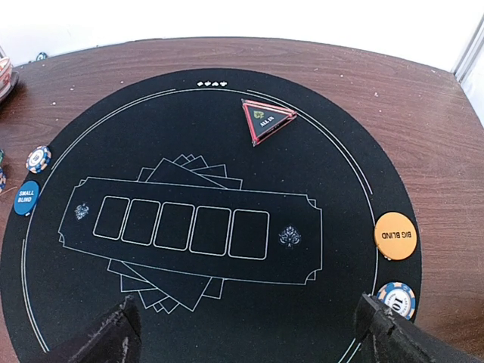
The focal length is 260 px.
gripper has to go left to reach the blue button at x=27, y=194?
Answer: Yes.
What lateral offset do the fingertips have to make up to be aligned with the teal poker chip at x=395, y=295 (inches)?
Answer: Right 5.1 inches.
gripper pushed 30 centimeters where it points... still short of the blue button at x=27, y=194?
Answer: No.
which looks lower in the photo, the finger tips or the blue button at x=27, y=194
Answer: The finger tips.
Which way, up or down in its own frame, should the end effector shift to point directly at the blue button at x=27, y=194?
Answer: Down.
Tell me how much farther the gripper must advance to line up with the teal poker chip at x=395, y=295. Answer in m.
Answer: Approximately 0.066 meters.
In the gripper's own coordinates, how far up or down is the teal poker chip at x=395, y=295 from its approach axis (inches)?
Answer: Down 3.2 inches.
